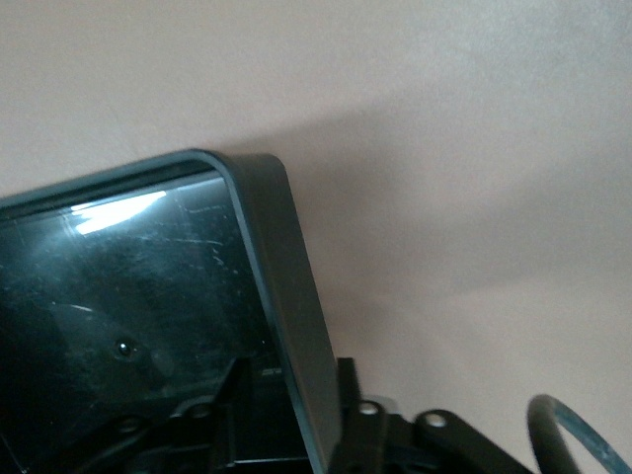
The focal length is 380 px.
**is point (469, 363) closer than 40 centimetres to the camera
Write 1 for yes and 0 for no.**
1

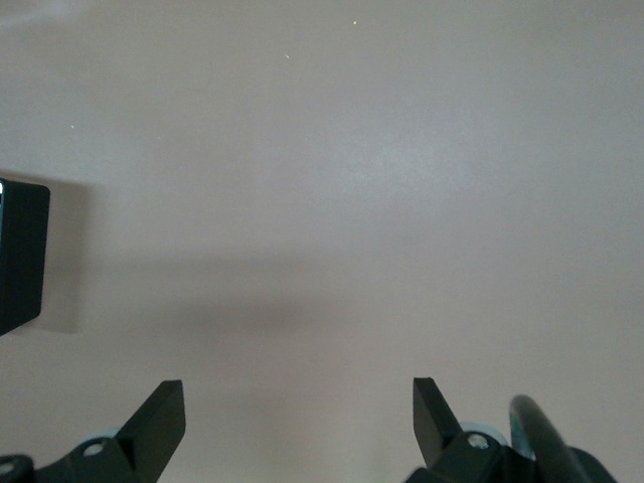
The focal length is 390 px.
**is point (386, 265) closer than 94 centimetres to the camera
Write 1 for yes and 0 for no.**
1

